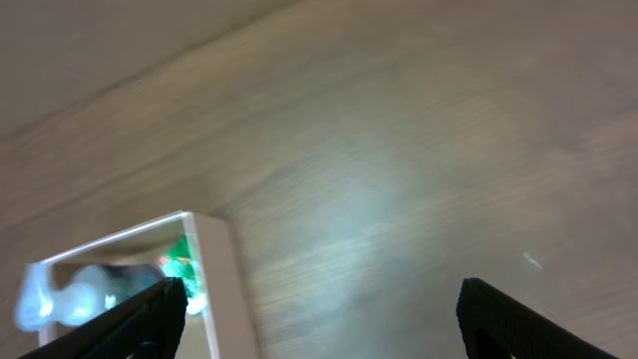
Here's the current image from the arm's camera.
Depth estimate for point 296,149, please. [millimetres]
454
Please report the distance between the lens and point 520,80. [millimetres]
424
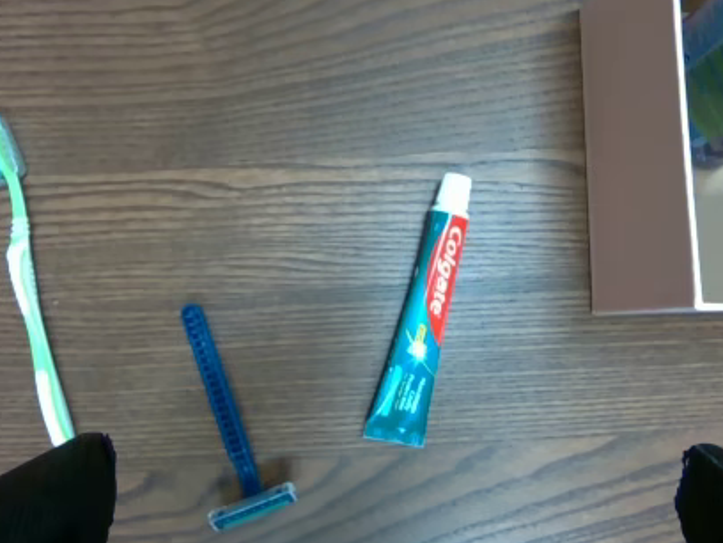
Depth estimate for point 268,121, please. [millimetres]
329
Please report the distance between the lens and point 463,265. [millimetres]
321
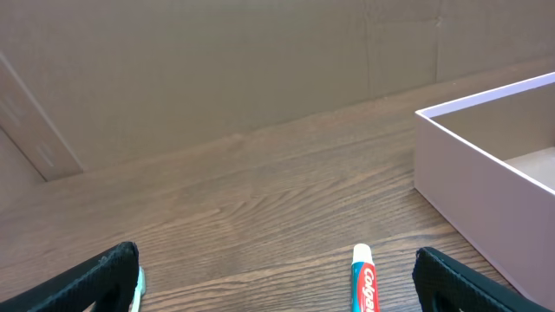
Depth estimate for point 297,122, please. [millimetres]
600
Please report the distance between the lens and point 297,212. [millimetres]
360
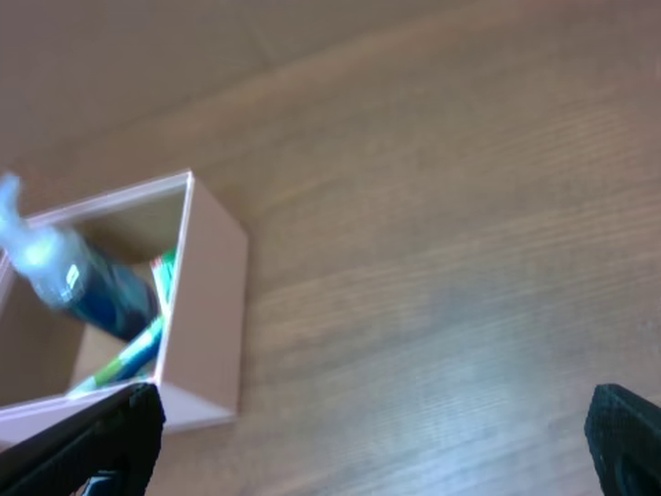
Depth estimate for point 422,66, please. [millimetres]
544
Please report the distance between the lens and point 474,197. [millimetres]
414
